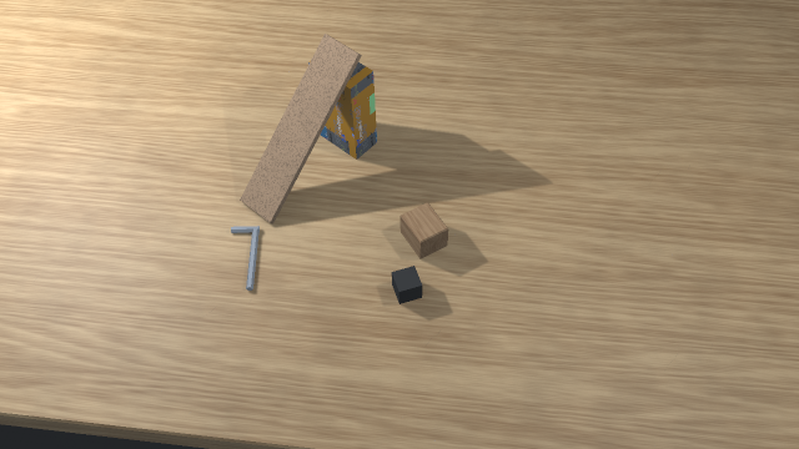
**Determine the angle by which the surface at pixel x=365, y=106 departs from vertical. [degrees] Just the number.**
0

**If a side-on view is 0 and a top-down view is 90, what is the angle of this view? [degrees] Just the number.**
54

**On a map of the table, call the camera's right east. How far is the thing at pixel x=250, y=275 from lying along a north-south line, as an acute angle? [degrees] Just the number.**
0

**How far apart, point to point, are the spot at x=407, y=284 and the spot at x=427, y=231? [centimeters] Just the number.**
6

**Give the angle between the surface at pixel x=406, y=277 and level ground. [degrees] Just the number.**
0

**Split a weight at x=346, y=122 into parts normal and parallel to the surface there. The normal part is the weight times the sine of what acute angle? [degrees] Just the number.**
0

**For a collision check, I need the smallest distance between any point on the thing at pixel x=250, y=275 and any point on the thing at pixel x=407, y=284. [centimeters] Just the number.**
14

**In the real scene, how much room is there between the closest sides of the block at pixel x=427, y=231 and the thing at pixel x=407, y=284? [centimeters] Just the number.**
2

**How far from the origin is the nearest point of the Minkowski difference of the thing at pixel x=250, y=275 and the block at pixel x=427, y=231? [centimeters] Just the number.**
15

